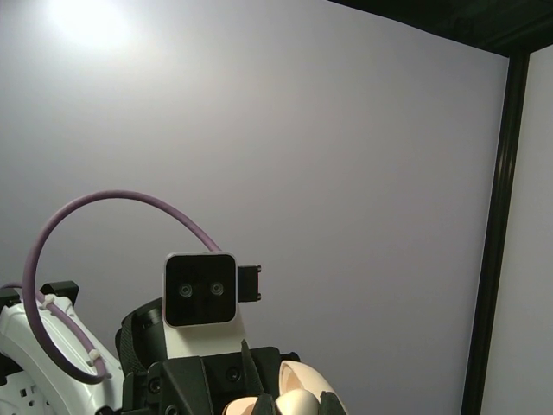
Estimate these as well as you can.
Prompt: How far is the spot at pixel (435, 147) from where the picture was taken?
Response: 80.0 centimetres or so.

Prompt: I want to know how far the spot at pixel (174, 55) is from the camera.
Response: I'd say 65.8 centimetres.

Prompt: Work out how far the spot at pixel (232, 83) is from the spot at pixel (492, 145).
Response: About 60.3 centimetres.

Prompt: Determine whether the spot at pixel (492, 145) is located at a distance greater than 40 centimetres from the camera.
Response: Yes

